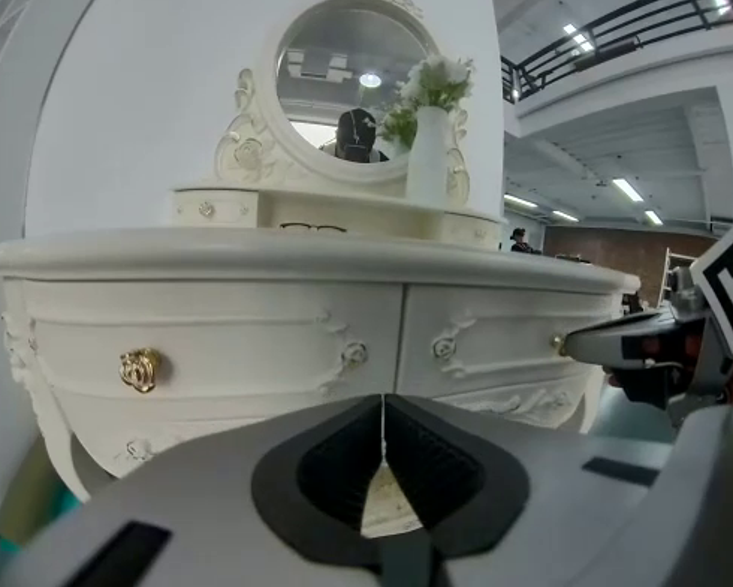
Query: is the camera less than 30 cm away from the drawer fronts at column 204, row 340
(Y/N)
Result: Y
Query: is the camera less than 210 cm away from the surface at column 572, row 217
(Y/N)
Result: N
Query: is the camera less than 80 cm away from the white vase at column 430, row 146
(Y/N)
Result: Y
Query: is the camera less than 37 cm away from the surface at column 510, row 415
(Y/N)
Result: Y
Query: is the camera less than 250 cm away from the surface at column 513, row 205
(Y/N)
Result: N
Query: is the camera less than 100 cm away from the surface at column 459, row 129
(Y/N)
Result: Y
